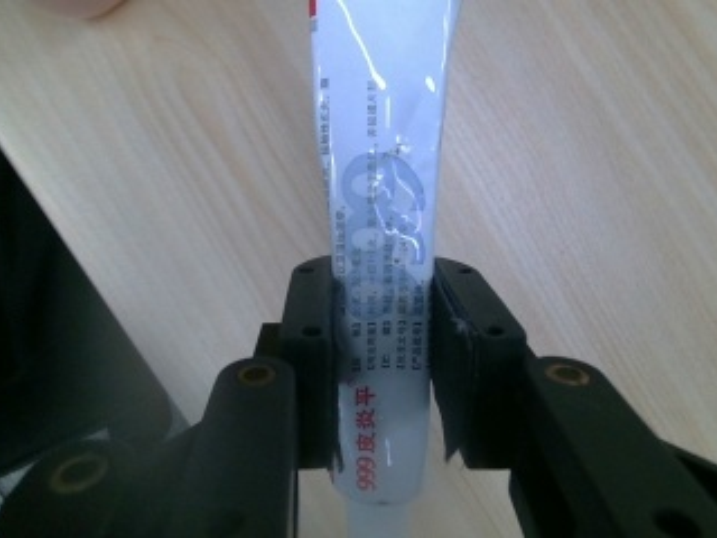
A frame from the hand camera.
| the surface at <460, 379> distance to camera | 0.082 m |
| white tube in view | Y |
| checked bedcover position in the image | Not visible |
